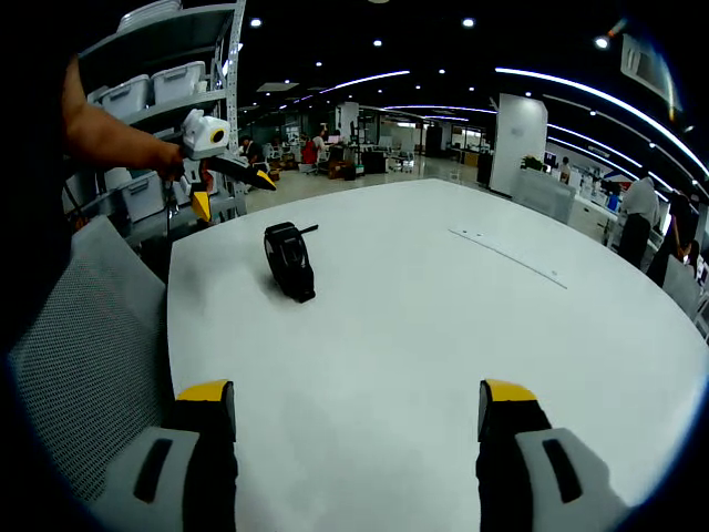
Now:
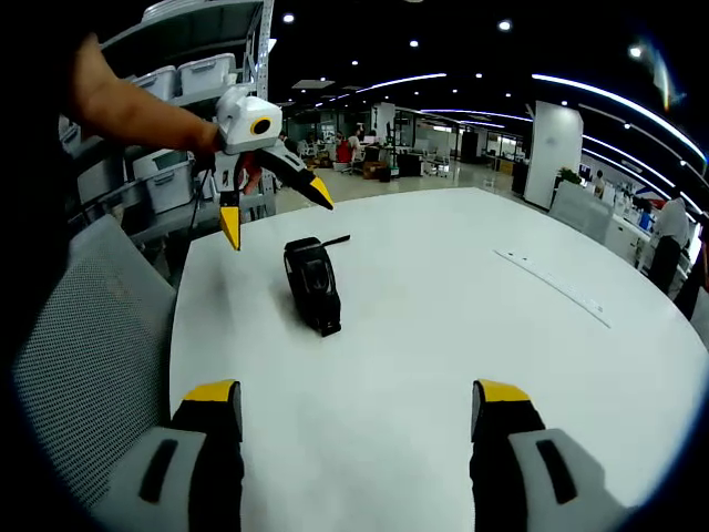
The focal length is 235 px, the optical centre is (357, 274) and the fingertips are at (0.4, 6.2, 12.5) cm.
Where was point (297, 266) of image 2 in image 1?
[276, 244]
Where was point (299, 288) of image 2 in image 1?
[278, 264]
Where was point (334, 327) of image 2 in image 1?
[310, 293]
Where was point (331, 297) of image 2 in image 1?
[306, 269]
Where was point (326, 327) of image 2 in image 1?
[303, 294]
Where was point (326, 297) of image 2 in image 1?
[301, 269]
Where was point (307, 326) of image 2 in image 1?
[286, 296]
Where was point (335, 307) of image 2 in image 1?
[309, 276]
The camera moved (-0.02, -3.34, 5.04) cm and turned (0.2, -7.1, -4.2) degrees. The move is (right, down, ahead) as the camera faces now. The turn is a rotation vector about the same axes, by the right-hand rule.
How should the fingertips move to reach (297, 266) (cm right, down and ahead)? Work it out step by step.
Same point in image 1: (276, 244)
Lens distortion: too large to triangulate
Depth ≈ 23.9 cm
Right of the camera ≈ -6.3 cm
Down from the camera ≈ -0.8 cm
From the fingertips = (right, down, depth) - fingertips = (-6.3, -0.8, 23.9) - (0.4, 6.2, 12.5) = (-6.7, -7.0, 11.4) cm
Would closing now pinch that exact spot? no
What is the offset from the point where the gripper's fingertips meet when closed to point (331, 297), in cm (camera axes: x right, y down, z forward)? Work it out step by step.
Same point in image 1: (306, 269)
Lens distortion: small
Without the rotation = (306, 269) rotated by (-0.2, 7.1, 4.2) degrees = (336, 267)
Disparity in y = 267 - 297 = -30 px
Pixels from centre = 267 - 274 = -7 px
Depth = (focal length · move down - pixels from centre · move ahead) / disparity = (235 · (-3.34) - (-7) · 5.04) / (-30) = (-784.9 - (-35.28)) / (-30) = -749.62 / (-30) = 25.0 cm
Right of the camera = (x - centre x) · depth / focal length = (331 - 357) · 25.0 / 235 = -2.8 cm
Down from the camera = (y - centre y) · depth / focal length = (297 - 274) · 25.0 / 235 = 2.4 cm
From the fingertips = (right, down, depth) - fingertips = (-2.8, 2.4, 25.0) - (0.4, 6.2, 12.5) = (-3.2, -3.8, 12.5) cm
Would closing now pinch that exact spot? no
